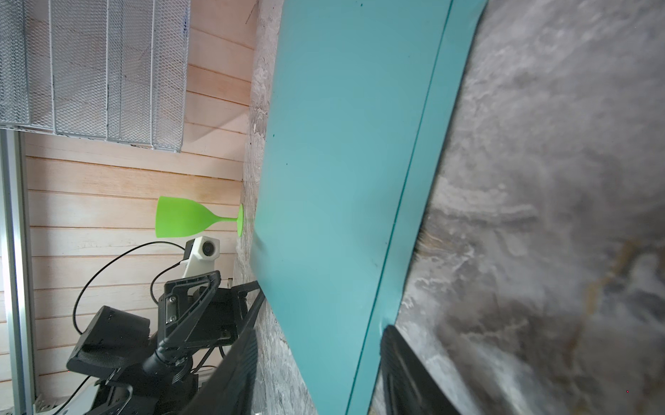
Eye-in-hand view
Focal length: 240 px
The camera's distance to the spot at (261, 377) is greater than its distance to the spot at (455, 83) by 8.6 in.
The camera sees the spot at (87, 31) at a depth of 13.9 in.
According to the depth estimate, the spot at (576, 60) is 2.7 in from the camera.
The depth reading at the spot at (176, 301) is 10.4 in.
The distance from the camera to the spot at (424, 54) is 4.3 in.
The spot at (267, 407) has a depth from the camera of 11.2 in.
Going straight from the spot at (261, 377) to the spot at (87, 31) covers 22.5 in.
